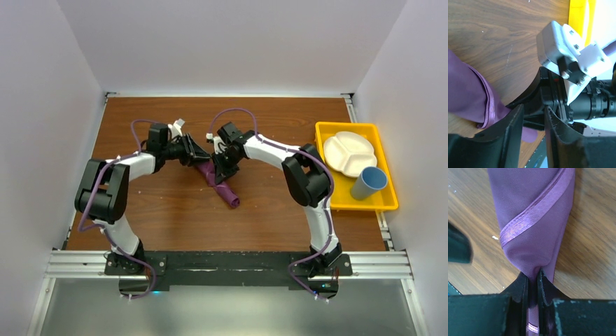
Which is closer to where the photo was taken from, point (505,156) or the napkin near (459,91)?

Point (505,156), it seems.

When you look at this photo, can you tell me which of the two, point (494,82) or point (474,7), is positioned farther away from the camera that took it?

The farther one is point (494,82).

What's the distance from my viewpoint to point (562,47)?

Around 10 cm.

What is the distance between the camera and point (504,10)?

Point (504,10) sits about 22 cm away.

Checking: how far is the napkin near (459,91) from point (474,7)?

Roughly 11 cm.

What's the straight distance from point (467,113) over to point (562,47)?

Roughly 13 cm in a straight line.

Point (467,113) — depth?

Depth: 16 cm.

